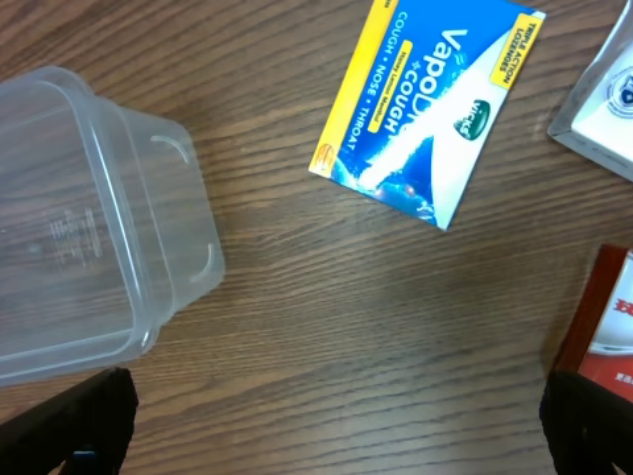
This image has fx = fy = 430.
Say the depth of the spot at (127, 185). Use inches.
That's 7.7 in.

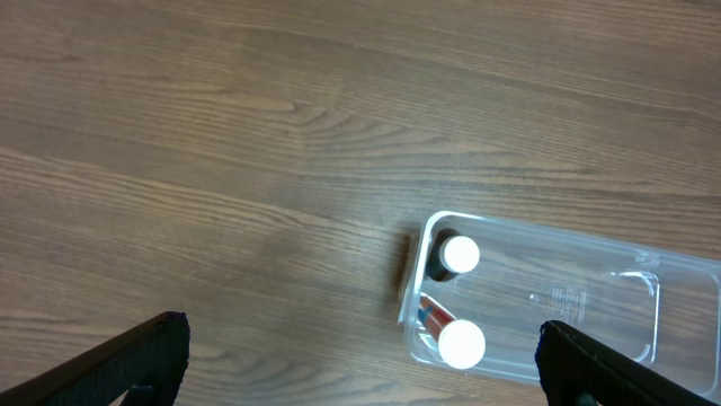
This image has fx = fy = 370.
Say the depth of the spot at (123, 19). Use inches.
That's 16.8 in.

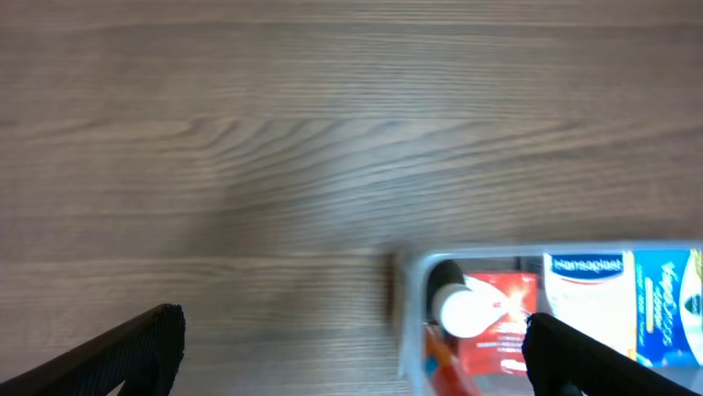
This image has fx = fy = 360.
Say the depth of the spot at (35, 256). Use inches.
That's 12.0 in.

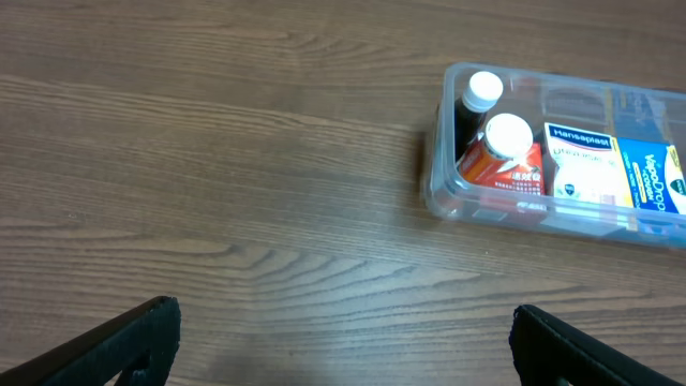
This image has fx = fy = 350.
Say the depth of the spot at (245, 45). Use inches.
That's 17.2 in.

